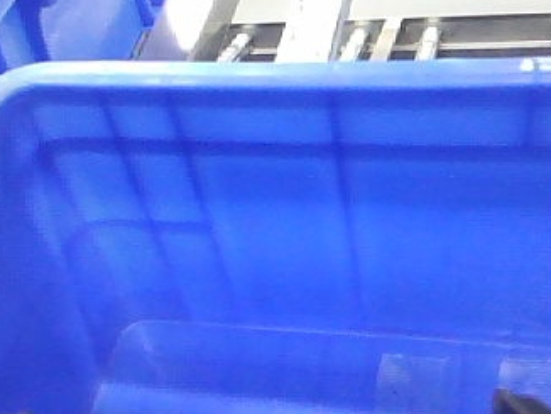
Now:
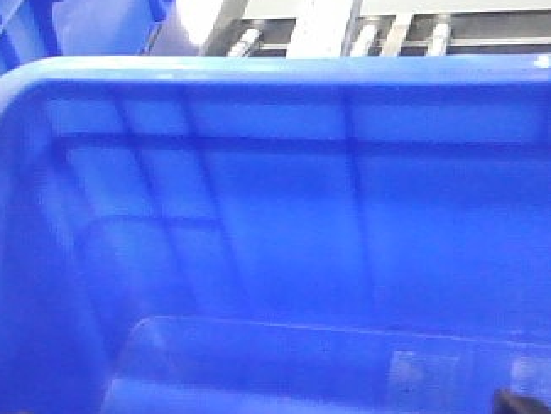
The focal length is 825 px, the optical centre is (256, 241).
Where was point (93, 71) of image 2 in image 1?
[80, 76]
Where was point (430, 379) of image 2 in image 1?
[418, 381]
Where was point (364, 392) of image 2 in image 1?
[353, 395]
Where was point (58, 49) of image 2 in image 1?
[46, 55]
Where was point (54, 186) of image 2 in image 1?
[42, 191]
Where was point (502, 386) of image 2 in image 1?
[494, 387]
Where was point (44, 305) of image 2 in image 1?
[33, 309]
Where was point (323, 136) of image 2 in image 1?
[310, 139]
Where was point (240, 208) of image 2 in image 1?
[228, 212]
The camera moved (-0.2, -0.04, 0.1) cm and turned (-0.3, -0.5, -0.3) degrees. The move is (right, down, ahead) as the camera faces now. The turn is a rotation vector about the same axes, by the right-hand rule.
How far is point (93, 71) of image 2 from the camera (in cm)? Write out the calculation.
Same point in image 1: (80, 76)
Lens distortion: small
Without the rotation = (80, 76) rotated by (0.3, 0.5, 0.3) degrees = (88, 71)
Disparity in x = 88 - 93 = -5 px, too small to triangulate
Estimated depth ~ 31.9 cm
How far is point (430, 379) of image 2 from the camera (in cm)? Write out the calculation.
Same point in image 1: (418, 381)
Lens distortion: small
Without the rotation = (418, 381) rotated by (0.3, 0.5, 0.3) degrees = (425, 378)
Disparity in x = 425 - 430 = -5 px, too small to triangulate
Estimated depth ~ 37.7 cm
